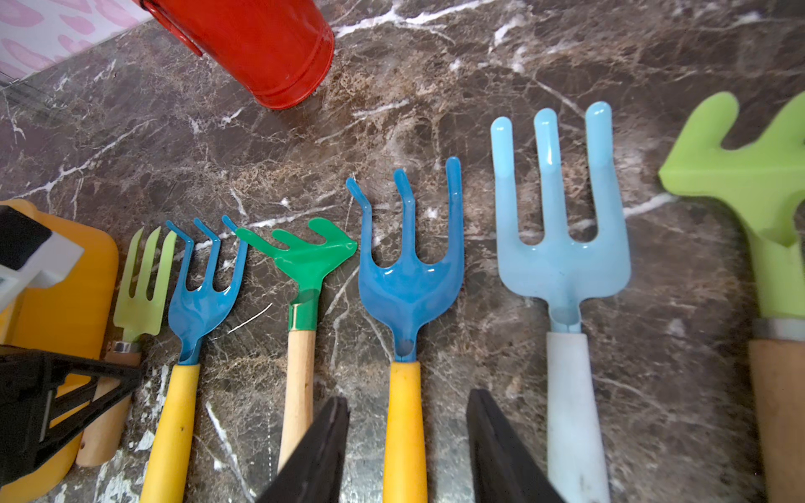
I need to center on the blue fork located at (566, 271). Shift left or right? Right
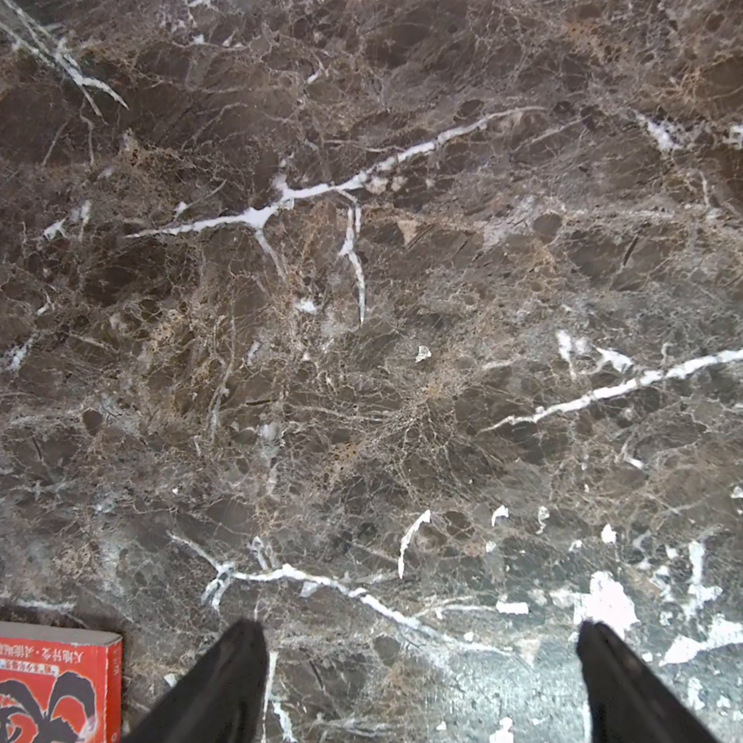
I need to center on the red book. Shift left or right? Left
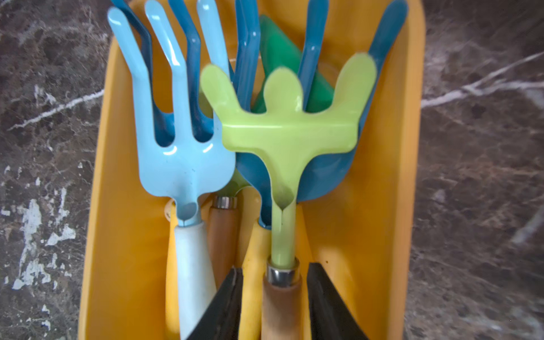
I need to center on the wooden handle located at (223, 220). Shift left or right? Left
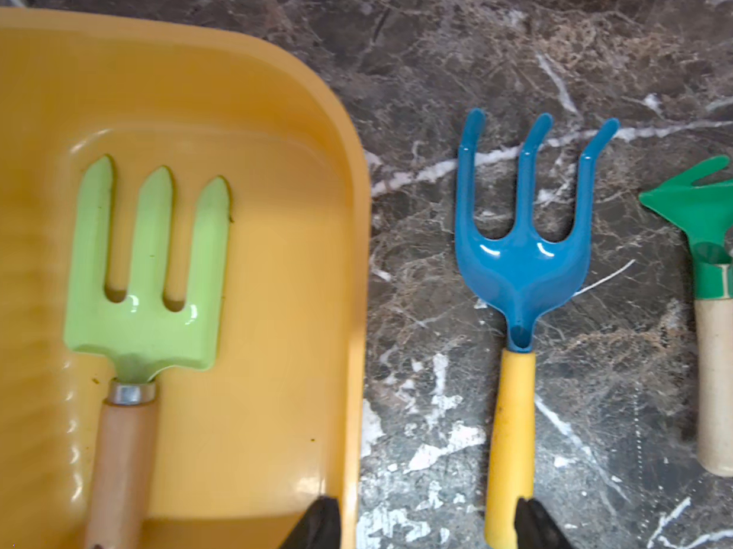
I need to center on the pale green hand fork located at (148, 337). Shift left or right? Left
